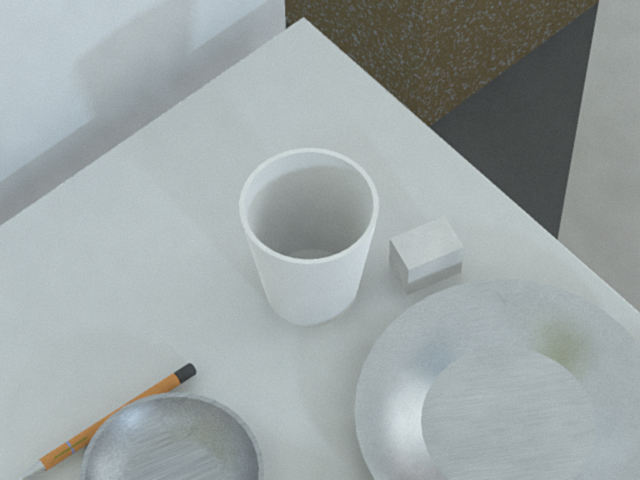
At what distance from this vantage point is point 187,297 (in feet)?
3.875

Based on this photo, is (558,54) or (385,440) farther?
(558,54)

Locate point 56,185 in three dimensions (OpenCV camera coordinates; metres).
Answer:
(-0.179, -0.037, 1.290)

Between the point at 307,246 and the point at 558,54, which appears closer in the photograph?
the point at 307,246

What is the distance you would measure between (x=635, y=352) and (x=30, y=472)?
365 millimetres

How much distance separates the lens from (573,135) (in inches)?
93.95

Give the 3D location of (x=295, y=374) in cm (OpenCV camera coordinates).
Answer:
(-1.5, 8.1, 115.1)

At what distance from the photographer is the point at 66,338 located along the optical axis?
1166mm

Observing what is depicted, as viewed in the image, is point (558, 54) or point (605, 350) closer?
point (605, 350)

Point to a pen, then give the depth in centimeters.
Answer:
(91, 430), 112.3 centimeters

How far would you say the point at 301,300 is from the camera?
113.4 cm

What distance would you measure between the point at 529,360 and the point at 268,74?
275mm

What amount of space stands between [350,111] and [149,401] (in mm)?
257

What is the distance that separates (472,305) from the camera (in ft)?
3.803

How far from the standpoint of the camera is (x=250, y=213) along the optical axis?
3.690 ft

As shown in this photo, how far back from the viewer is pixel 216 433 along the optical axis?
1120 mm

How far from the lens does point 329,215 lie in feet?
3.829

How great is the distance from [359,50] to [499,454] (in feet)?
4.275
